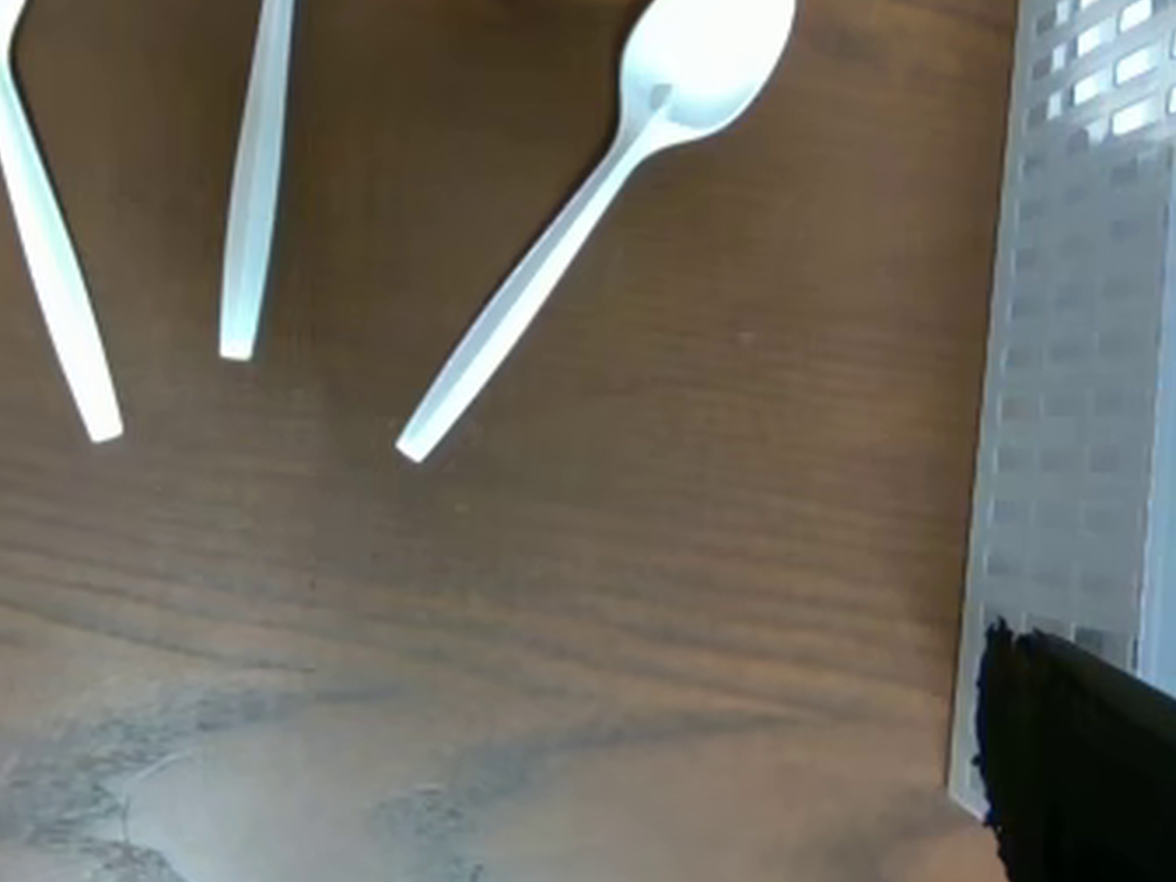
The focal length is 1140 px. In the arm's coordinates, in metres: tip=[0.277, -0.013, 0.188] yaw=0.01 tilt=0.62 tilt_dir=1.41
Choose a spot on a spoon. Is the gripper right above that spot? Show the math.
Spoon: at (712, 33)
Where the gripper would land: (337, 545)
Offset right in the picture ~ 0.098 m
Offset up in the picture ~ 0.137 m
Picture right, in the arm's axes = (cos(yaw), sin(yaw)) = (cos(0.01), sin(0.01)) = (1.000, 0.010)
Picture up, in the arm's axes = (-sin(yaw), cos(yaw)) = (-0.010, 1.000)
Move = offset right * picture right + offset up * picture up = 0.098 * (1.000, 0.010) + 0.137 * (-0.010, 1.000) = (0.097, 0.138) m
Target = tip + move = (0.277, -0.013) + (0.097, 0.138) = (0.374, 0.125) m
Length of the move = sqrt(0.097**2 + 0.138**2) = 0.169 m
Lined up (within 0.02 m)? 0.169 >= 0.02, so no
